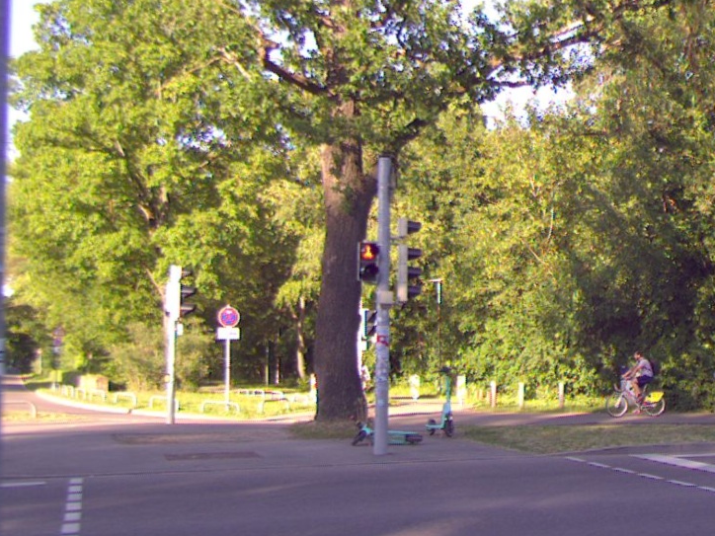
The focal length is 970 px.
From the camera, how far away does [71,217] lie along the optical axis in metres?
48.9

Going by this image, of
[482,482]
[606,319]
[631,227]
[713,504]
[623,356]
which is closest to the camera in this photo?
[713,504]

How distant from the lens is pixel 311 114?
18.1m

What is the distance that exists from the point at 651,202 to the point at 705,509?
19511 mm

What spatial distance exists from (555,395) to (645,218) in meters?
6.31

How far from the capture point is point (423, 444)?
48.5 feet

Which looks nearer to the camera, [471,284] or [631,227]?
[631,227]

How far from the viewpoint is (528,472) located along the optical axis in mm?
11406

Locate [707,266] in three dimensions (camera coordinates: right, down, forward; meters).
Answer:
(11.33, -0.13, 30.26)

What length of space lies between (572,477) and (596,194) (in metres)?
16.6

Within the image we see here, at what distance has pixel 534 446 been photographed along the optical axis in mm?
14131

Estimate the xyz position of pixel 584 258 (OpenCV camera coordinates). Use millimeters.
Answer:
(7053, -320, 29730)

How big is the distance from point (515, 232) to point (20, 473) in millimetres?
29137

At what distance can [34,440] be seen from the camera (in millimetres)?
15669

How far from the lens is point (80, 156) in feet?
145

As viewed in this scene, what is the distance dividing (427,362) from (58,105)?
2034cm

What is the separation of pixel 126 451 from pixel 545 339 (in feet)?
71.8

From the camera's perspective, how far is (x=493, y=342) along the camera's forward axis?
3983 cm

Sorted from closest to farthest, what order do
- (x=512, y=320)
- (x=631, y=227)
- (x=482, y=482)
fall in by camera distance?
1. (x=482, y=482)
2. (x=631, y=227)
3. (x=512, y=320)

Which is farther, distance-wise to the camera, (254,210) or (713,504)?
(254,210)

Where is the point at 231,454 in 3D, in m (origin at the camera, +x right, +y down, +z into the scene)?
(-1.66, 2.45, 13.76)

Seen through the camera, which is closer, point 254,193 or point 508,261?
point 508,261

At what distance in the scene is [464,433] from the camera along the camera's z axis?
1658cm
